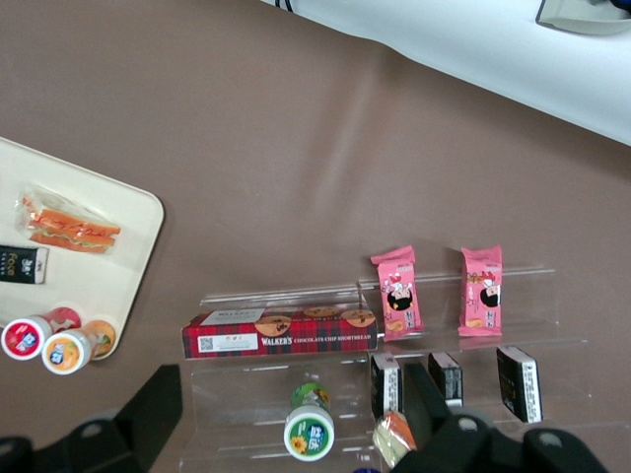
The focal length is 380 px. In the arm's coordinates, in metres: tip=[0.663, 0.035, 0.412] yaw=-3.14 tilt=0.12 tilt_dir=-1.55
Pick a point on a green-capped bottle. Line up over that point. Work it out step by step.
Green-capped bottle: pixel (311, 429)
Where the gripper would land: (316, 271)
Error right in the image: about -0.005 m
Error up in the image: about -0.154 m
Image right, in the arm's axes = (cos(yaw), sin(yaw)) = (cos(-3.14), sin(-3.14)) = (-1.000, -0.002)
Image up, in the arm's axes = (-sin(yaw), cos(yaw)) = (0.002, -1.000)
Move = error right * image right + error up * image up = -0.005 * (-1.000, -0.002) + (-0.154) * (0.002, -1.000) = (0.005, 0.154) m
New position = tip + move = (0.663, 0.035) + (0.005, 0.154) = (0.668, 0.189) m
Distance to move = sqrt(0.005^2 + 0.154^2) = 0.154 m
Lined up before the move (within 0.02 m)? 0.154 >= 0.02, so no
